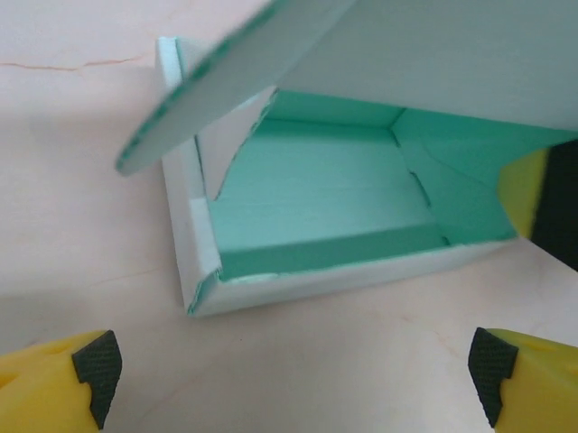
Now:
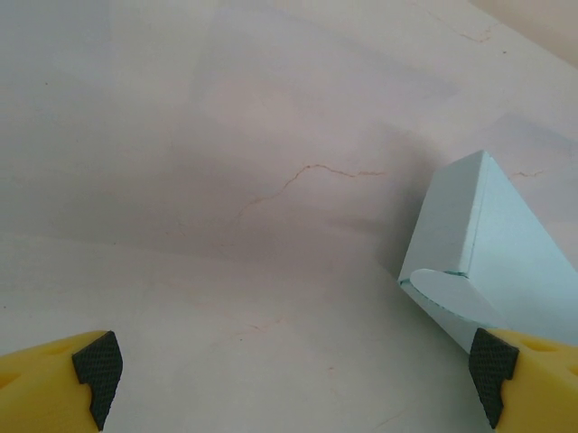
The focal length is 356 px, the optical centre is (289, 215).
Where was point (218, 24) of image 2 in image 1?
out of view
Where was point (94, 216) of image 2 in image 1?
out of view
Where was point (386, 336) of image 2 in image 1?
[156, 262]
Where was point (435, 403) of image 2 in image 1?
[270, 335]
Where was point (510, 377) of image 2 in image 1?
on the gripper
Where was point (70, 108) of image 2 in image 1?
out of view
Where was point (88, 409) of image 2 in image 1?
on the gripper
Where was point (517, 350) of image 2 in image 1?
on the gripper
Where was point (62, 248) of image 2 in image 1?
out of view
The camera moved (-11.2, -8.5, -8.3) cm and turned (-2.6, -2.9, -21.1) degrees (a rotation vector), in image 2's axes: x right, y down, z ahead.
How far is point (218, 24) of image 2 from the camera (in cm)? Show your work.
Match in image 1: out of view, so can't triangulate
Depth by eye ≈ 24.8 cm
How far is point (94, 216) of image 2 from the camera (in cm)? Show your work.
Match in image 1: out of view, so can't triangulate
Depth by eye ≈ 17.6 cm
